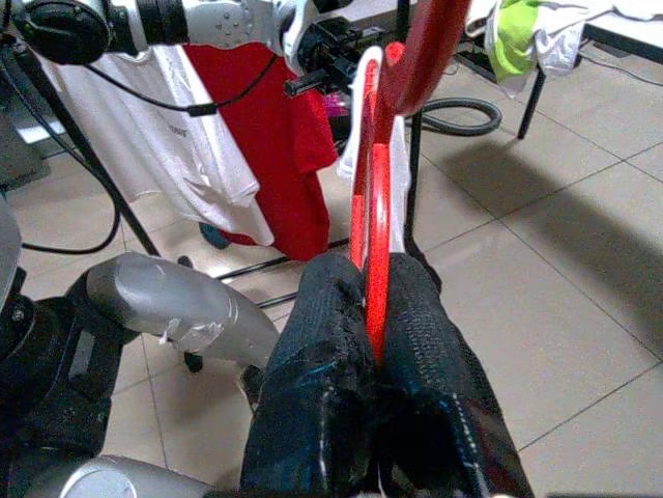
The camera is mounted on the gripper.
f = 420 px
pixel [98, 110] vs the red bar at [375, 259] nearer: red bar at [375, 259]
